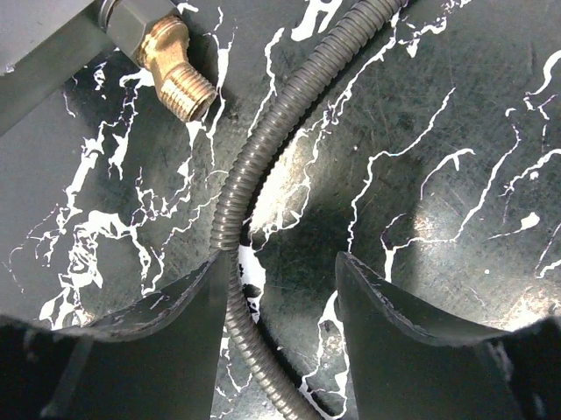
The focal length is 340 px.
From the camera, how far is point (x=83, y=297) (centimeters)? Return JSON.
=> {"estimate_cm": 19.0}
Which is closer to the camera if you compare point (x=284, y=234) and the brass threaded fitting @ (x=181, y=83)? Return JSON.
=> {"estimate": "brass threaded fitting @ (x=181, y=83)"}
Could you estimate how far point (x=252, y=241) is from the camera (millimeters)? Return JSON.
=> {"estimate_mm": 163}
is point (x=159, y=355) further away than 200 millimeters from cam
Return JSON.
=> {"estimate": false}
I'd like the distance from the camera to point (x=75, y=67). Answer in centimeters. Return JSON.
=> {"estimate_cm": 14.4}
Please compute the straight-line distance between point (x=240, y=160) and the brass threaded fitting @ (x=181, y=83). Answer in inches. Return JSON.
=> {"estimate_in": 1.5}
